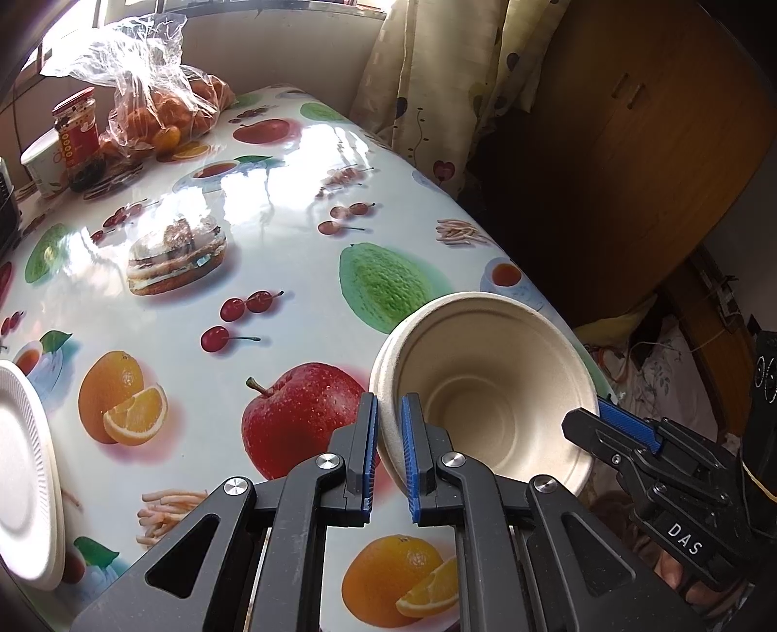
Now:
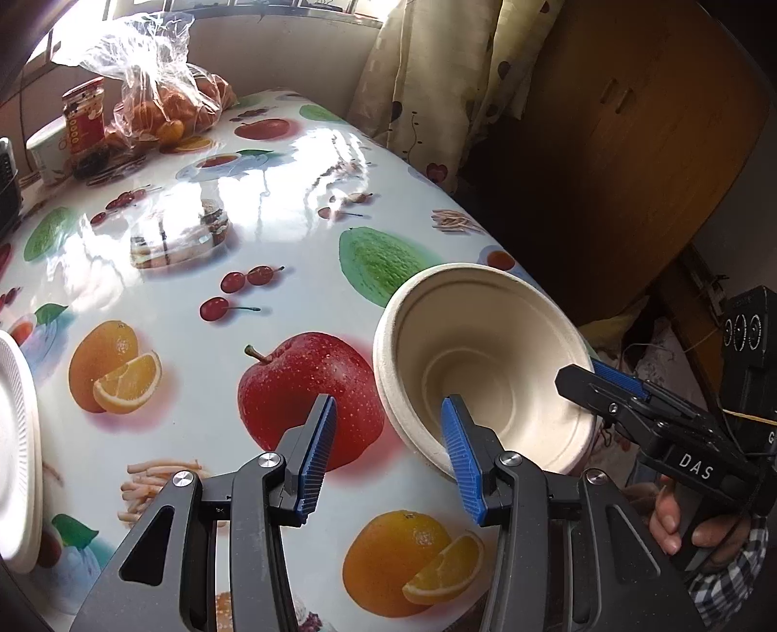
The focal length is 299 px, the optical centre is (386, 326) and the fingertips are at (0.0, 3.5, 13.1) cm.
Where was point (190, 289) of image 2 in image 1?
[190, 317]
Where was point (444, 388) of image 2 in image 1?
[446, 417]
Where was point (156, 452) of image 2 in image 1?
[167, 482]
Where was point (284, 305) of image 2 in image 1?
[284, 334]
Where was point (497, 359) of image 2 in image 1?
[502, 388]
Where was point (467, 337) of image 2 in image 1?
[473, 365]
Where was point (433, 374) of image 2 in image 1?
[436, 403]
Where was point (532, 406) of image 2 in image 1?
[533, 441]
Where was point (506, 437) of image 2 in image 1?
[503, 469]
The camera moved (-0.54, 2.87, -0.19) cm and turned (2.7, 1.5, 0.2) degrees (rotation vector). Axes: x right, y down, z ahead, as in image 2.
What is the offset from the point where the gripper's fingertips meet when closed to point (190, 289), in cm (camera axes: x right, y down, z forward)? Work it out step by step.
Same point in image 1: (190, 317)
Lens distortion: too large to triangulate
Estimated depth ≈ 17.6 cm
Right of the camera ≈ -13.7 cm
Down from the camera ≈ -2.6 cm
Offset = (right, down, depth) - fingertips = (-13.7, -2.6, 17.6) - (0.0, 3.5, 13.1) = (-13.7, -6.1, 4.5) cm
Would the fingertips close on that exact spot? no
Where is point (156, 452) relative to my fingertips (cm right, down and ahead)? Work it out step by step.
Same point in image 1: (167, 482)
Lens distortion: too large to triangulate
Estimated depth ≈ 11.5 cm
Right of the camera ≈ -12.4 cm
Down from the camera ≈ 6.8 cm
Offset = (right, down, depth) - fingertips = (-12.4, 6.8, 11.5) - (0.0, 3.5, 13.1) = (-12.4, 3.3, -1.6) cm
Would the fingertips close on that exact spot? no
